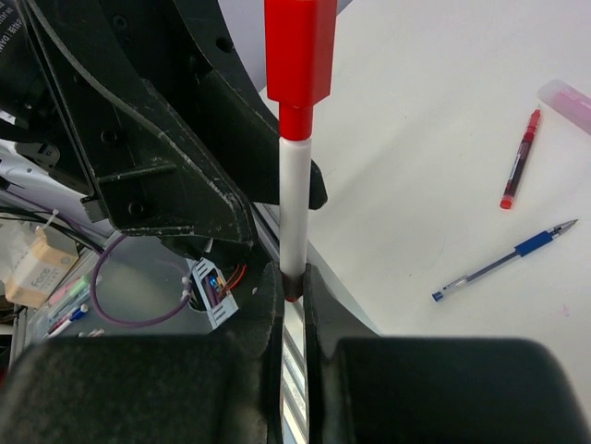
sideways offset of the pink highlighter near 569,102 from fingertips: Right by 27 centimetres.
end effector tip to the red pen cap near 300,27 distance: 9 centimetres.
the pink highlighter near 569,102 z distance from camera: 35 centimetres.
